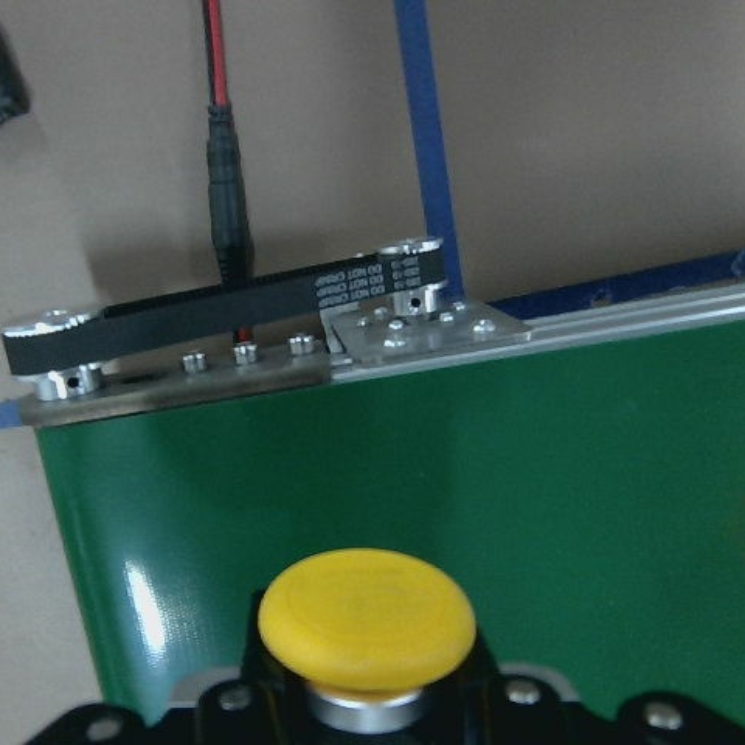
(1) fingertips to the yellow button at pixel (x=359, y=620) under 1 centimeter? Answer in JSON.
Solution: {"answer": false}
